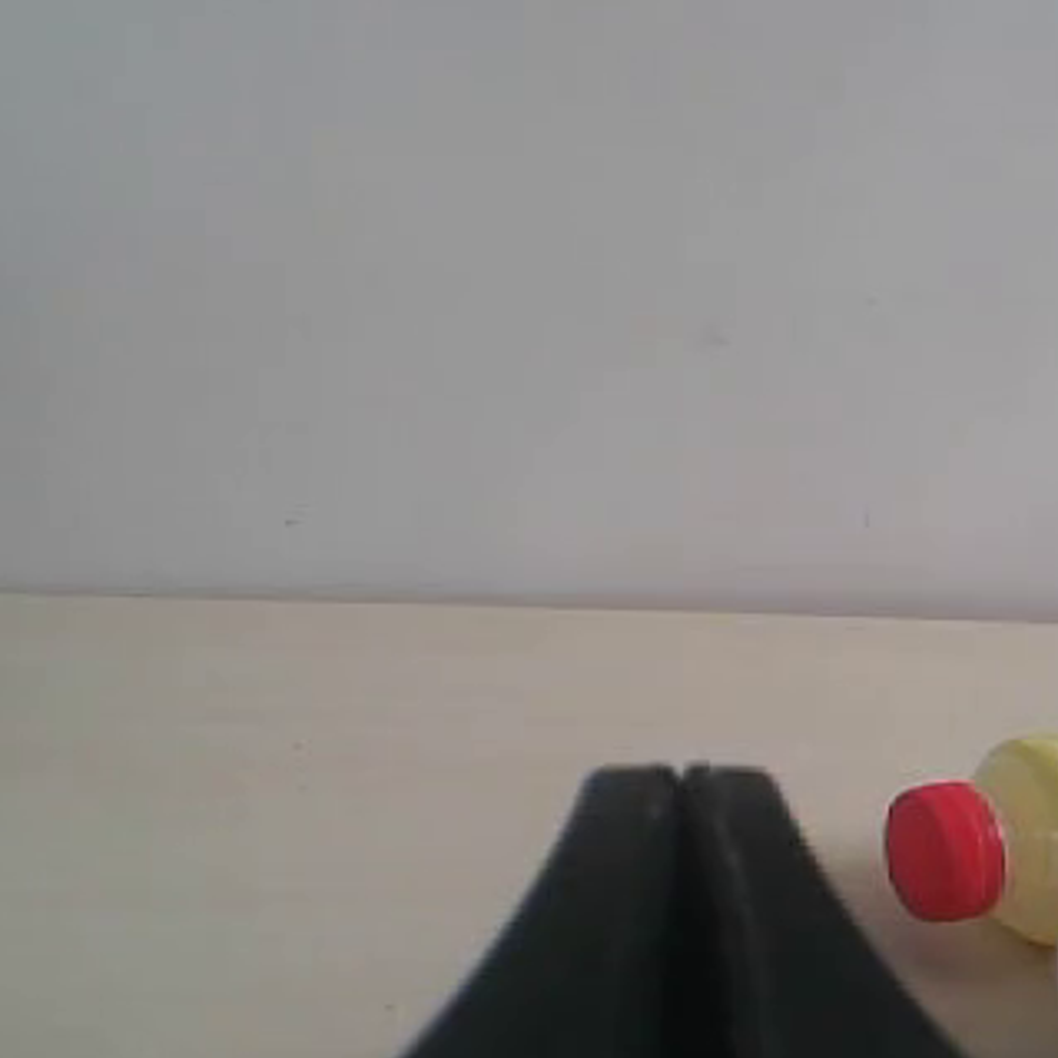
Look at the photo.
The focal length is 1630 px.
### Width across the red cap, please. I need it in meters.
0.038 m

